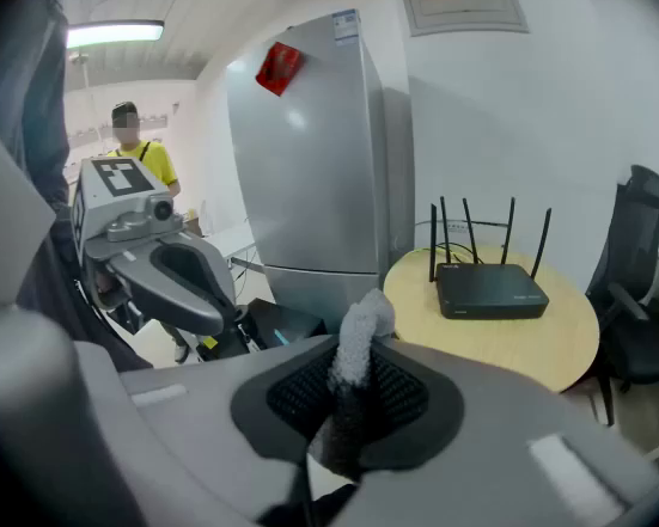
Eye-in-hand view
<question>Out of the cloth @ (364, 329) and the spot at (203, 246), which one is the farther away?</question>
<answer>The spot at (203, 246).</answer>
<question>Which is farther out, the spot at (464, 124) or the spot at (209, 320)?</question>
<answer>The spot at (464, 124).</answer>
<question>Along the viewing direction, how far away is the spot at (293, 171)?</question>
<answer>20.2 inches.</answer>
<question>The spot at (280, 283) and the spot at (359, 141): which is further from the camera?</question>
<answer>The spot at (280, 283).</answer>
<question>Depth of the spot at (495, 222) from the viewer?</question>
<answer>20.4 inches.</answer>
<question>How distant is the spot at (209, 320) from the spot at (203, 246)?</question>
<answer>3.5 inches.</answer>
